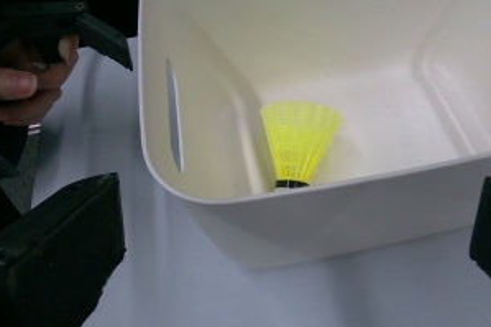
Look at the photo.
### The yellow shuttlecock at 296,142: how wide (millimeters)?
52

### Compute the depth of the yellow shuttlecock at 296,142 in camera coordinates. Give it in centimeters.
27.3

